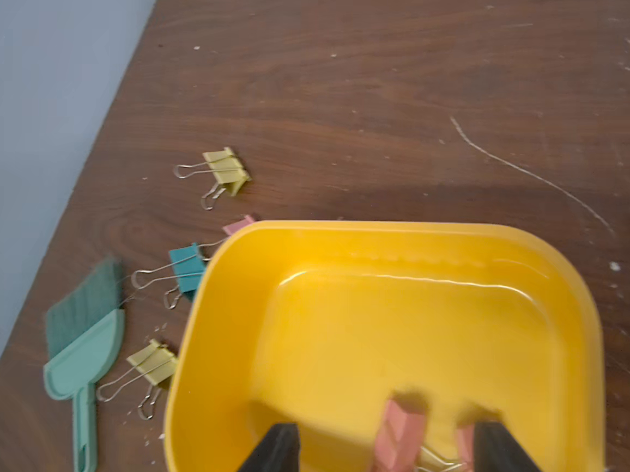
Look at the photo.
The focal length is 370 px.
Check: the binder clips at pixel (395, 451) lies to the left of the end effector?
No.
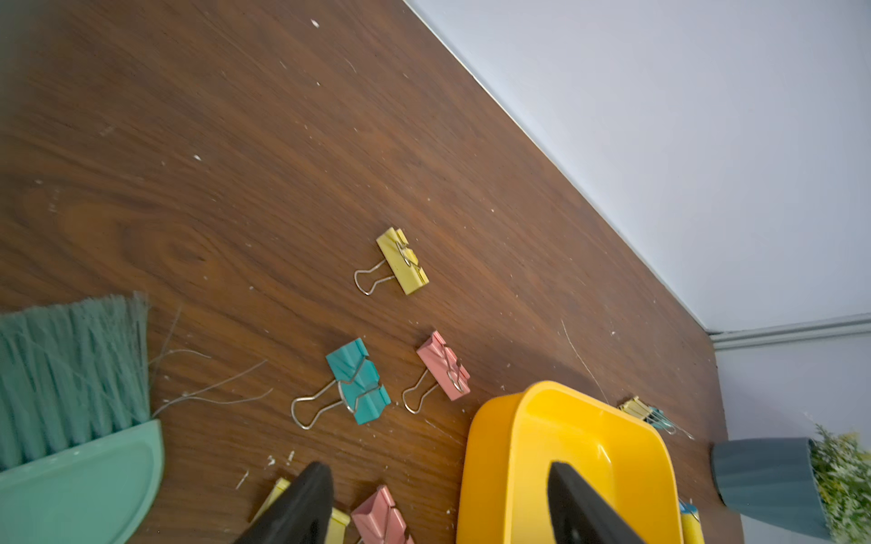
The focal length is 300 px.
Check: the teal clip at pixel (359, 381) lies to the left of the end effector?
Yes.
